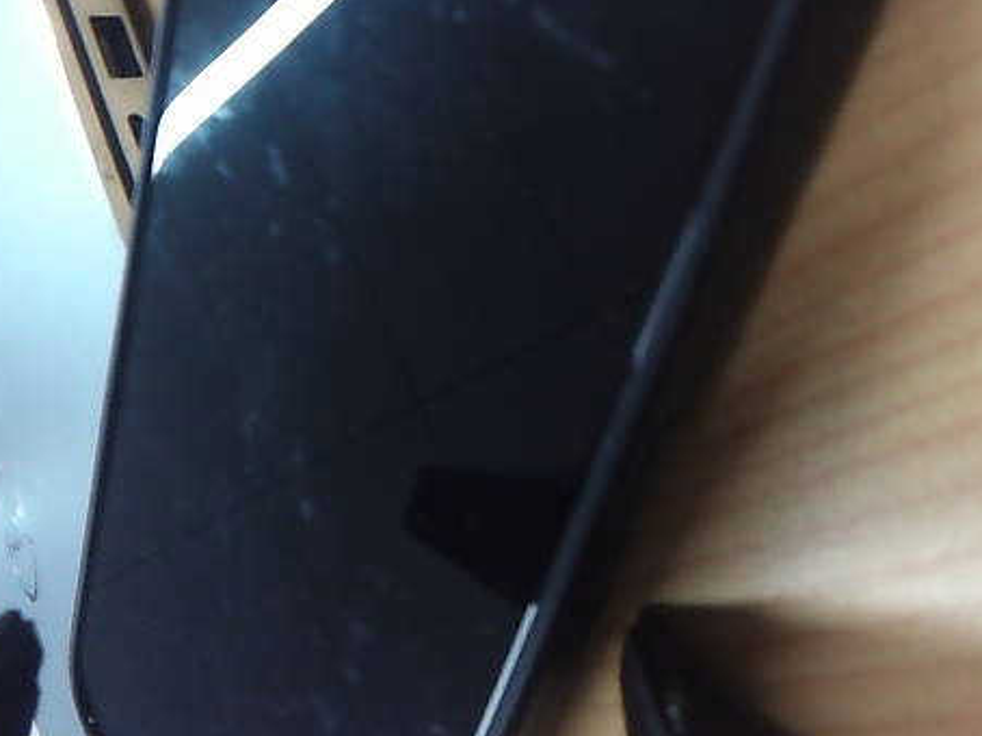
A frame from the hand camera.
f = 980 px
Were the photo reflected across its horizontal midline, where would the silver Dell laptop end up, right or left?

left

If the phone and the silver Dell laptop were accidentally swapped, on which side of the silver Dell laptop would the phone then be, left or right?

left

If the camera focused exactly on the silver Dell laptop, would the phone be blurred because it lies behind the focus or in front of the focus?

in front of the focus

